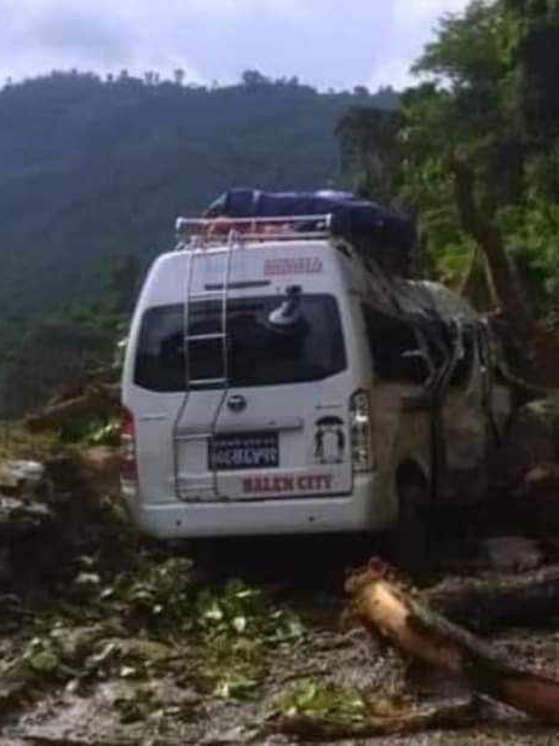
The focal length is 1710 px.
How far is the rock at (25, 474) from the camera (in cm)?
1077.3
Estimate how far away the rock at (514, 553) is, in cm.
1120.3
